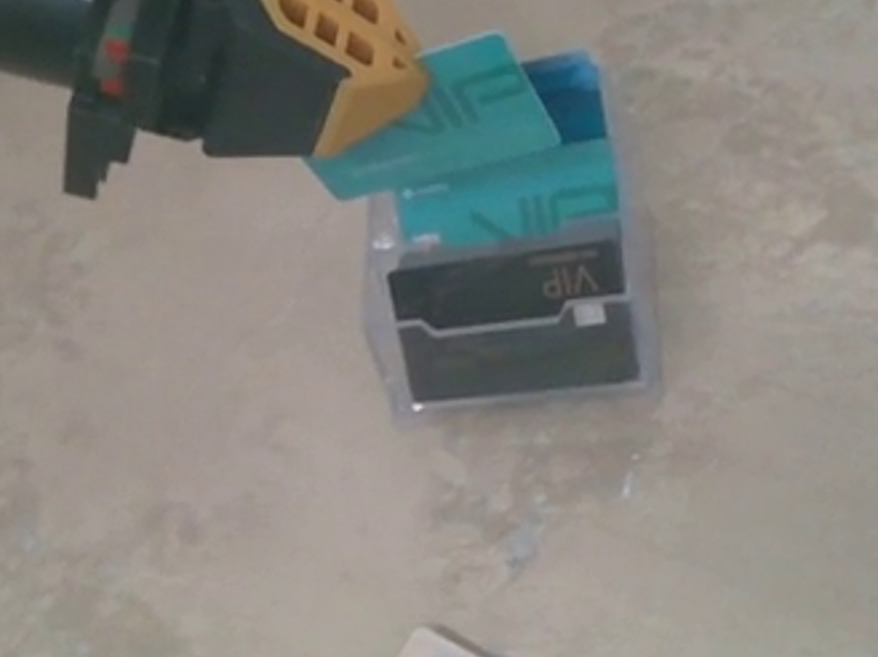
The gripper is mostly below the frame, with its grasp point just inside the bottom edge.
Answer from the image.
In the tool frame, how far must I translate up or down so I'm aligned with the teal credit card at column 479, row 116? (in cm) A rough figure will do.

down: 4 cm

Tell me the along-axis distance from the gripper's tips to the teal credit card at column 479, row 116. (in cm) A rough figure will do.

about 27 cm

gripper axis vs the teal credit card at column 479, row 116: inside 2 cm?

nope

